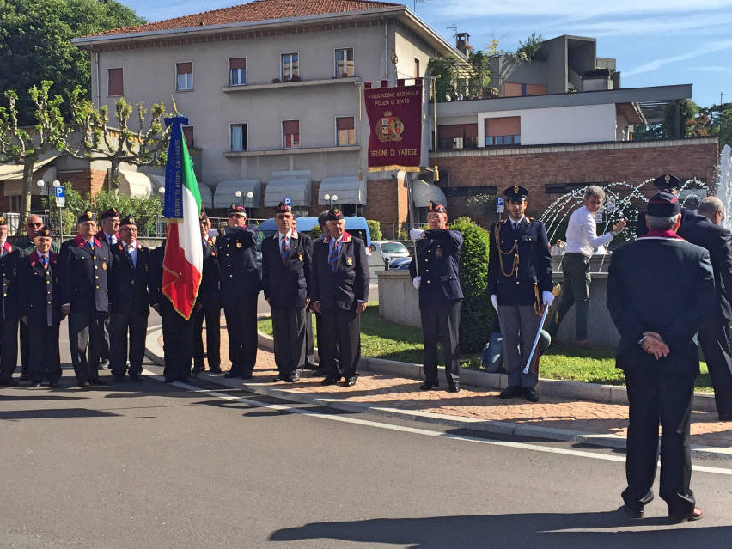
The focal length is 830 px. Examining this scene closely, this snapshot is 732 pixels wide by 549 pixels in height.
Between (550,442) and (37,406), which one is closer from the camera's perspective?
(550,442)

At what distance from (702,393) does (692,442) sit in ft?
4.61

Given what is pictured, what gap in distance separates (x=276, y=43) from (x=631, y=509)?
1715 inches

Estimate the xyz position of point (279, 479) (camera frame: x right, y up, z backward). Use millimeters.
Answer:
(-602, -1431, -5779)

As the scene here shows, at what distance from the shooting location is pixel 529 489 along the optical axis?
5551mm

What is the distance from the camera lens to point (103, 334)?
33.3 feet

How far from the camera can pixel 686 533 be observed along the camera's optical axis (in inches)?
186

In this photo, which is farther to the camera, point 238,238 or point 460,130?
point 460,130

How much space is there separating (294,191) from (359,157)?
3.94 metres

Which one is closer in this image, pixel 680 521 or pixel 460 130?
pixel 680 521

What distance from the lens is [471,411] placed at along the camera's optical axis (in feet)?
25.9

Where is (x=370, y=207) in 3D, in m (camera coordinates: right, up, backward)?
(0.25, 3.58, -44.28)

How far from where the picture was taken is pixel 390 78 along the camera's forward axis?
141 feet

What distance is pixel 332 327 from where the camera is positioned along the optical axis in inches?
382

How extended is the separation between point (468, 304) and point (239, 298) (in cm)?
286

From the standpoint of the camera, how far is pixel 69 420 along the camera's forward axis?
7735mm

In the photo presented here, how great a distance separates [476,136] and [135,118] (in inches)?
784

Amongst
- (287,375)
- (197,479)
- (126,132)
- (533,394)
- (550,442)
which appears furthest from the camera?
(126,132)

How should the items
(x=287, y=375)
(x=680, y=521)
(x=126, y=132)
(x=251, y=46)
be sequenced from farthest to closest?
(x=251, y=46) → (x=126, y=132) → (x=287, y=375) → (x=680, y=521)

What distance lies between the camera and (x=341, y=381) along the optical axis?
31.4 feet

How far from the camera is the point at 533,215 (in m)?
44.7

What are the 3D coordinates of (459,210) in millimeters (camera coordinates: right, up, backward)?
(5091, 3520, -45334)

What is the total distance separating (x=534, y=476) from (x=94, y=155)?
37.4 metres
